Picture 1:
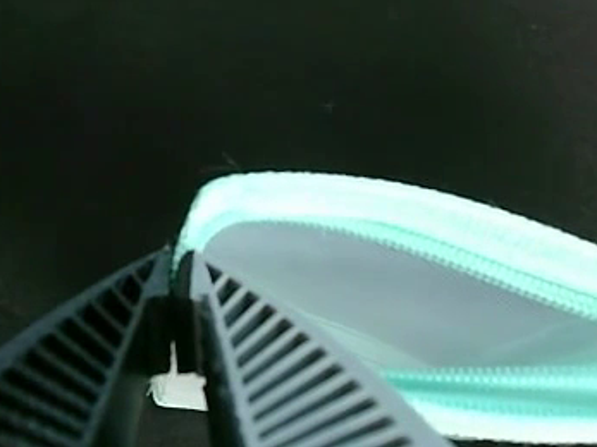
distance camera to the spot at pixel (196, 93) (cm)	31.7
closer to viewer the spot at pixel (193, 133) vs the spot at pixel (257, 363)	spot at pixel (257, 363)
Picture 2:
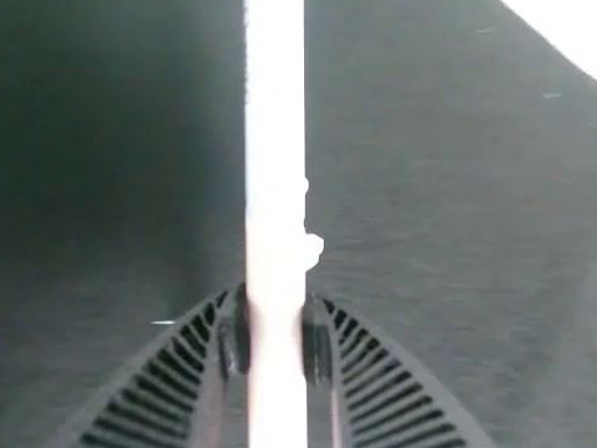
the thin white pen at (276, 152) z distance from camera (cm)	13.4
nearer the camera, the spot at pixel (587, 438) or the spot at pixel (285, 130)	spot at pixel (285, 130)
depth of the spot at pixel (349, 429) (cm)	9.2
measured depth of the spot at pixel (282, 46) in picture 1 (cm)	33.0
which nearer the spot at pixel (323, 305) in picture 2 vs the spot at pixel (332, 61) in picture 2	spot at pixel (323, 305) in picture 2
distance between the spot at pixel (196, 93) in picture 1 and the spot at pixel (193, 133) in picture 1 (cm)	1.7
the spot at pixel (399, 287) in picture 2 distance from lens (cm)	21.9
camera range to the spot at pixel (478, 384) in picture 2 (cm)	22.1
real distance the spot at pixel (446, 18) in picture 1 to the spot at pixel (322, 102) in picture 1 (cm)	7.3
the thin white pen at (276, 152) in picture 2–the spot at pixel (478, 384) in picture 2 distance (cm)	14.0
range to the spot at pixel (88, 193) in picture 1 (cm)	29.9
